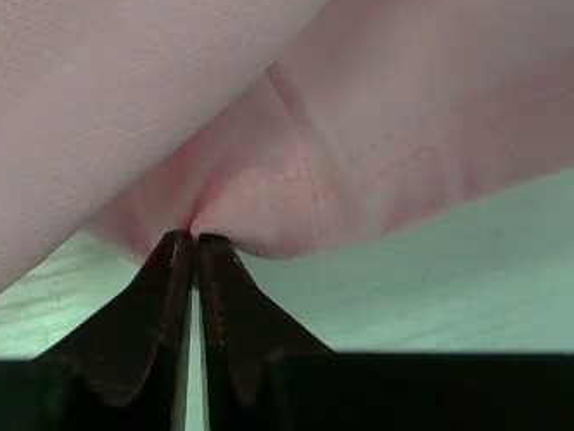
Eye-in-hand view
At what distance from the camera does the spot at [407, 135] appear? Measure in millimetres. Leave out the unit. 145
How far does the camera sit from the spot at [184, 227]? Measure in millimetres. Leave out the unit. 144
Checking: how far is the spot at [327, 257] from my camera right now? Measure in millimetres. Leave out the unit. 152
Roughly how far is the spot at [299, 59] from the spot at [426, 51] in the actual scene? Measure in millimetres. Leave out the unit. 25
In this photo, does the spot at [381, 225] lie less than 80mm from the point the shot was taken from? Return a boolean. False
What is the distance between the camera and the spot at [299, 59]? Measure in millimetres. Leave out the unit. 136
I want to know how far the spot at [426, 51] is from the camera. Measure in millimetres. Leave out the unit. 138
